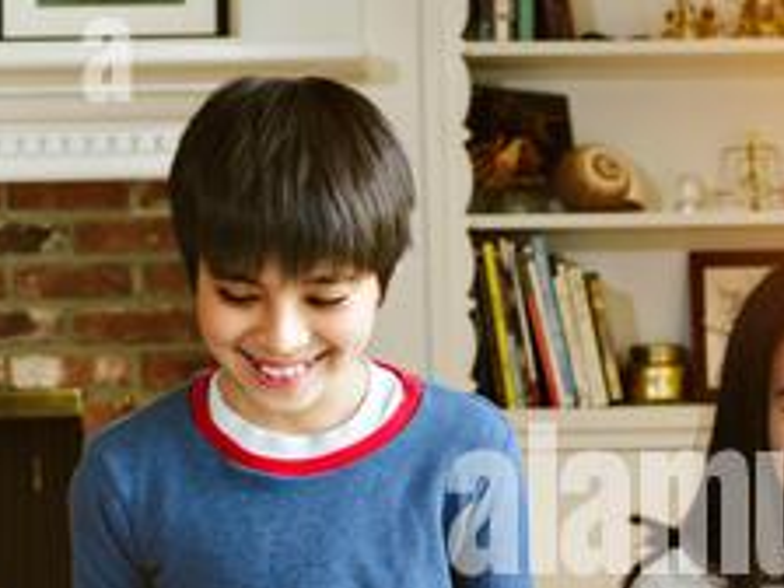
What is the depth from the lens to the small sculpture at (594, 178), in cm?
347.1
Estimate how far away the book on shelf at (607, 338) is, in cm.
349.6
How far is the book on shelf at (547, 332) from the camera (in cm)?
346.5
